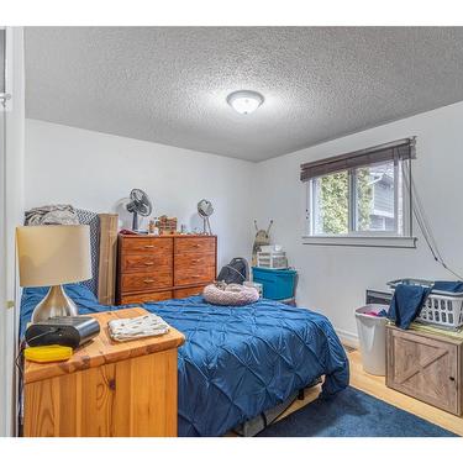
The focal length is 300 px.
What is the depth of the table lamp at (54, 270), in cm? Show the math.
Edge pixels: (41, 225), (41, 321)
True size ≈ 32.0 cm
Apparent size = 321 - 225 = 96 px
Distance from the camera = focal length · true size / apparent size = 300 · 32.0 / 96 = 100.0 cm
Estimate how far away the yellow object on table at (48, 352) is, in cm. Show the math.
Edge pixels: (23, 355), (73, 352)
True size ≈ 12.6 cm
Apparent size = √((73 - 23)² + (355 - 352)²) = 50 px
Distance from the camera = focal length · true size / apparent size = 300 · 12.6 / 50 = 75.6 cm
